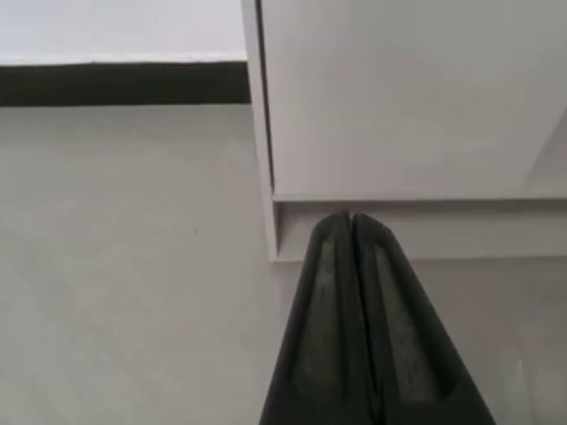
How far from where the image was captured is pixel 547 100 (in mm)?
455

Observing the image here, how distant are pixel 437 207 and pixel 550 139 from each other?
154 millimetres

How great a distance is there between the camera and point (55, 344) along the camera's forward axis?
63.2 cm

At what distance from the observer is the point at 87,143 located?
31.02 inches

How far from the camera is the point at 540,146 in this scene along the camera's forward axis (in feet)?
1.644

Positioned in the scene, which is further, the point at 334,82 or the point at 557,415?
the point at 557,415

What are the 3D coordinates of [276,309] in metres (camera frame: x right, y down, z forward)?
(-0.008, 0.115, 0.652)

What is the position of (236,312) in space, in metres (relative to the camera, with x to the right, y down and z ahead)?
(-0.056, 0.118, 0.652)

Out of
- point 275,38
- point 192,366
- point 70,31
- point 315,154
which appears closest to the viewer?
point 275,38

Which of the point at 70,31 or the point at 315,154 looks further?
the point at 70,31

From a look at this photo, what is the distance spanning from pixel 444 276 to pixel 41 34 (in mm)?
594

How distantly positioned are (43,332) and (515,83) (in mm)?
557

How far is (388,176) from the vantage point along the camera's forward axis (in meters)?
0.536

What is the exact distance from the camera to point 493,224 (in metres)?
0.684

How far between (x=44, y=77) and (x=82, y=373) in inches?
16.20

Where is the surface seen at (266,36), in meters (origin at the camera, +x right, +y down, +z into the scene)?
(-0.012, -0.123, 0.399)

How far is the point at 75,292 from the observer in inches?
26.27

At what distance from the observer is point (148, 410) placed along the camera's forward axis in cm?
59.0

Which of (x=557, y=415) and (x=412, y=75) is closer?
(x=412, y=75)

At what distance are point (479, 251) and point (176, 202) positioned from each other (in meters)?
0.391

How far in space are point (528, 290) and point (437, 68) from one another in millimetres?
363

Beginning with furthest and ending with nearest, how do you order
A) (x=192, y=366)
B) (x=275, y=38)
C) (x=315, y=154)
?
(x=192, y=366) > (x=315, y=154) > (x=275, y=38)

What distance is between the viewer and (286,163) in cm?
51.6
